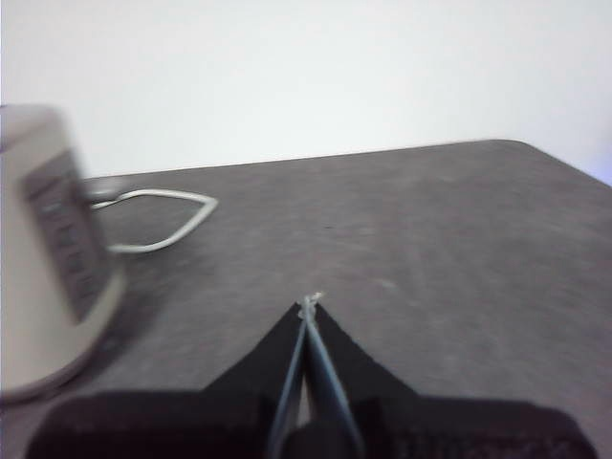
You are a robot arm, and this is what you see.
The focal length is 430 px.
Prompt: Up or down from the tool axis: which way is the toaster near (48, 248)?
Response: down

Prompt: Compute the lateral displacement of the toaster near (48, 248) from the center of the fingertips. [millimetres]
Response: left 168 millimetres

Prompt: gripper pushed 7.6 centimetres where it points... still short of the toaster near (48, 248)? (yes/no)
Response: yes

